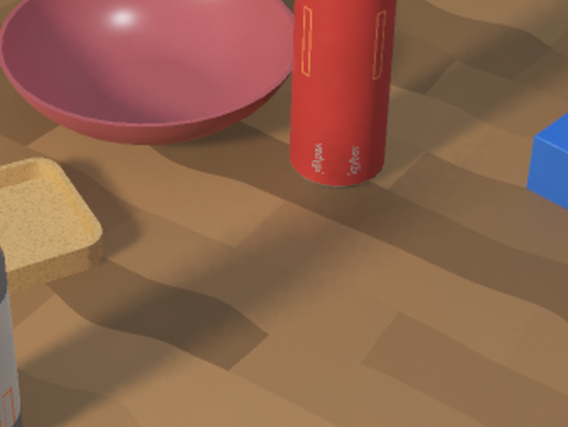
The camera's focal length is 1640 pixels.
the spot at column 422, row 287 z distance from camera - 84.5 cm
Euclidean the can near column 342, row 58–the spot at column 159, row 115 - 14.7 cm
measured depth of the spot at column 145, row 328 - 81.6 cm
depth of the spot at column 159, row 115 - 95.2 cm
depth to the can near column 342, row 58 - 85.0 cm
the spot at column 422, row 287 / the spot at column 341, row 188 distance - 9.0 cm
